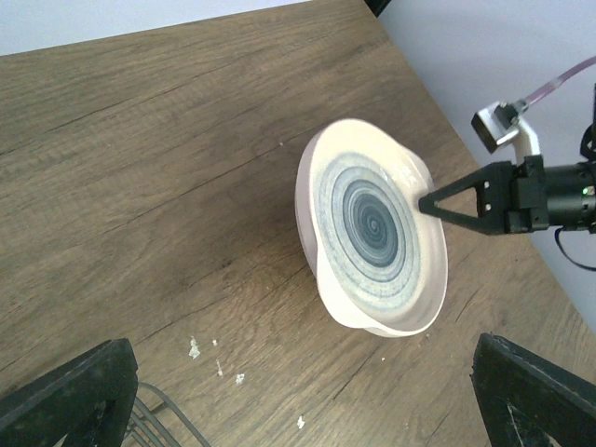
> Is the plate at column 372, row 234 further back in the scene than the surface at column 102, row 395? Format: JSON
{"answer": true}
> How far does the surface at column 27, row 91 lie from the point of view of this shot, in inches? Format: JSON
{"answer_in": 11.7}
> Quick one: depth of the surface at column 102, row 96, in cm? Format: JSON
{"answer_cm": 32.5}
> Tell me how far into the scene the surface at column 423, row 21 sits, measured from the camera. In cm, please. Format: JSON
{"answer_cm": 57.6}
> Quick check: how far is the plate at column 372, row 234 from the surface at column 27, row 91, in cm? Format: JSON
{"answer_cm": 31.1}
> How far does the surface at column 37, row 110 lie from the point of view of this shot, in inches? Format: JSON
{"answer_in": 11.6}
